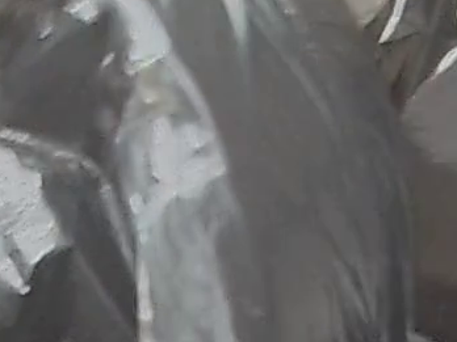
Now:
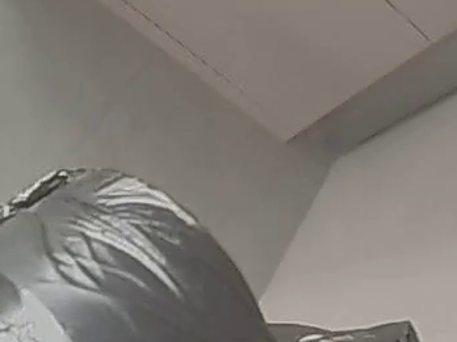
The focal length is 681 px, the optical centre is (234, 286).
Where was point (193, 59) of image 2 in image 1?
out of view
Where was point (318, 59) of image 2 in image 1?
out of view
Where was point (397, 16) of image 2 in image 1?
out of view
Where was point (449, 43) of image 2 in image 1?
out of view
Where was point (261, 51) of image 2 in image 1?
out of view
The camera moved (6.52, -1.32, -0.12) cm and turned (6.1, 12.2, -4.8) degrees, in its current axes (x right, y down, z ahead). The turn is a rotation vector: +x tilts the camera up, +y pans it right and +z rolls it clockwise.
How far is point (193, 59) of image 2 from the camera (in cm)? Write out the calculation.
In image 1: out of view, so can't triangulate
Depth ≈ 116.0 cm
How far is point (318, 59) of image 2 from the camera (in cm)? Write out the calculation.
In image 1: out of view, so can't triangulate
Depth ≈ 102.2 cm
